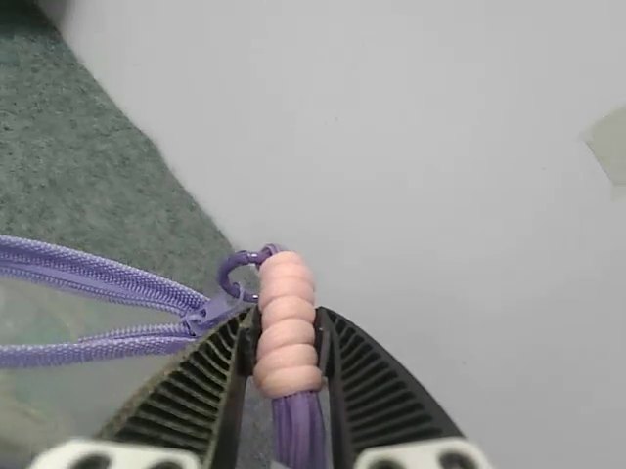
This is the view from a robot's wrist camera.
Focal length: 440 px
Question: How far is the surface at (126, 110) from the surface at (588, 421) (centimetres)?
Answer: About 58.3 cm.

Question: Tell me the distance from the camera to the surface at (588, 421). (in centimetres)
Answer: About 41.7 cm.

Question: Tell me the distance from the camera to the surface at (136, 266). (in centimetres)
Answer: About 42.2 cm.

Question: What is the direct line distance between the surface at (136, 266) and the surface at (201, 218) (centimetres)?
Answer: About 10.4 cm.

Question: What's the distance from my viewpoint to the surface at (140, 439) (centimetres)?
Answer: About 7.6 cm.

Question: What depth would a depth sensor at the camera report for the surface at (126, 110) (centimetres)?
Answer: About 51.2 cm.

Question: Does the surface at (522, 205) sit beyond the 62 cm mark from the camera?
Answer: No.

